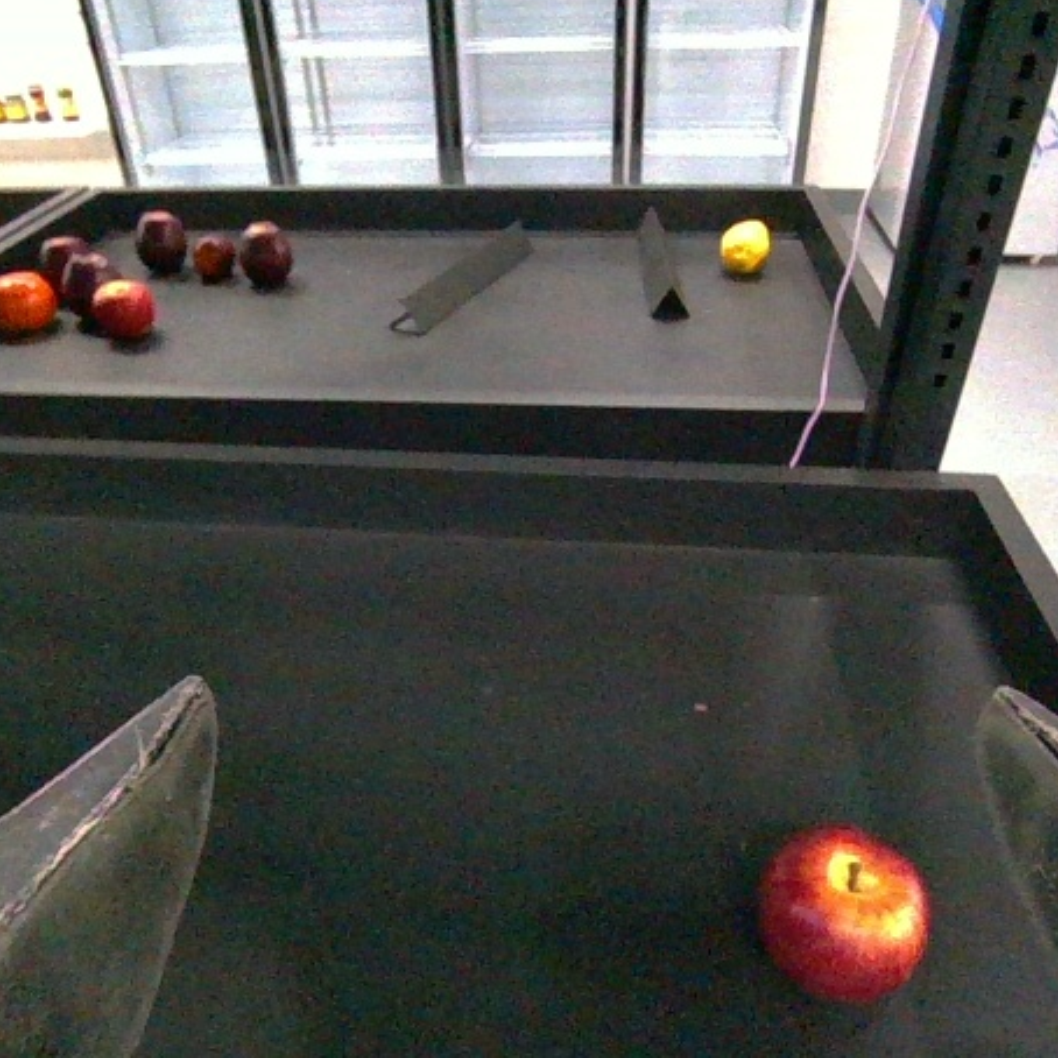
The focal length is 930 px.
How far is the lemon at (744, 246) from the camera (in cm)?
134.7
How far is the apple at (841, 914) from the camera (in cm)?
46.5
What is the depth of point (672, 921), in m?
0.513
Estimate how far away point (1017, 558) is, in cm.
66.5
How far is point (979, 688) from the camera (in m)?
0.665
